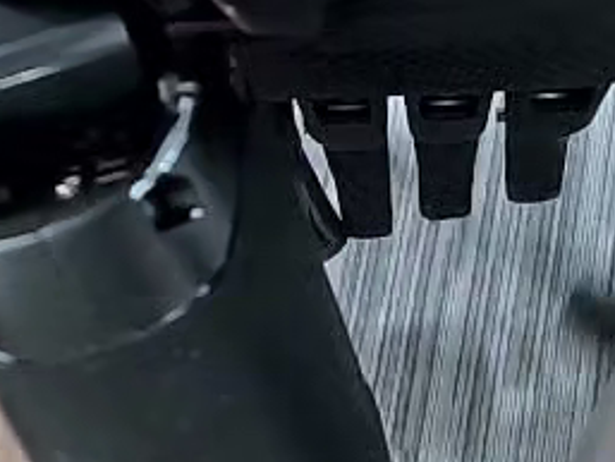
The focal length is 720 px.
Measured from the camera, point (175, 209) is 56 millimetres away.
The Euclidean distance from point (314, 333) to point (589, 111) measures 59 millimetres.
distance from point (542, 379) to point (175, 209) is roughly 558 millimetres
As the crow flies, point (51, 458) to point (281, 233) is 28 millimetres.
